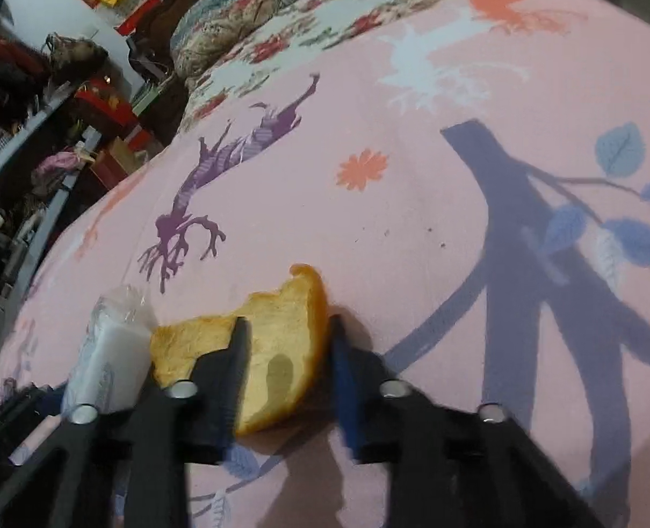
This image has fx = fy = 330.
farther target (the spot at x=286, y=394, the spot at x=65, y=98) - the spot at x=65, y=98
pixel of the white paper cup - not in view
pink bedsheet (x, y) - x=395, y=239
